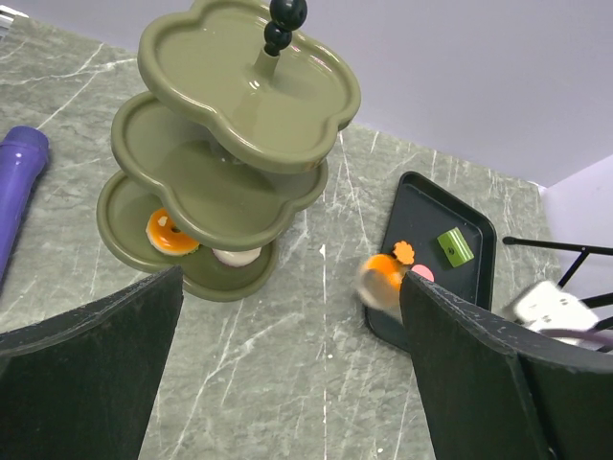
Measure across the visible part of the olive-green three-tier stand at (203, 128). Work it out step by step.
Real span ≈ 23.6 cm
Edge pixels: (132, 98), (326, 180)
Apparent span = √((326 - 132)² + (180 - 98)²) = 211 px
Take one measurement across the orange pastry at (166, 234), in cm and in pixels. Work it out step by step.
Real span ≈ 6.4 cm
Edge pixels: (149, 218), (186, 254)
Apparent span = √((186 - 149)² + (254 - 218)²) = 52 px
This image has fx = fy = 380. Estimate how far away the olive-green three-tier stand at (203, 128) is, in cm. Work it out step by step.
Depth = focal length × real span / apparent span = 380 × 23.6 / 211 = 42.5 cm
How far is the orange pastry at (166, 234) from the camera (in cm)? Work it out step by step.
Depth = focal length × real span / apparent span = 380 × 6.4 / 52 = 46.8 cm
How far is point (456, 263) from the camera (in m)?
0.696
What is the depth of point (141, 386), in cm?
11.3
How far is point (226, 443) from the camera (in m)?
0.442
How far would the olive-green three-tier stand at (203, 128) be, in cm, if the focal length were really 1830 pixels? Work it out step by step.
Depth = focal length × real span / apparent span = 1830 × 23.6 / 211 = 204.7 cm
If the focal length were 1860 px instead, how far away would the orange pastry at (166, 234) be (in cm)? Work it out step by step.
Depth = focal length × real span / apparent span = 1860 × 6.4 / 52 = 228.9 cm
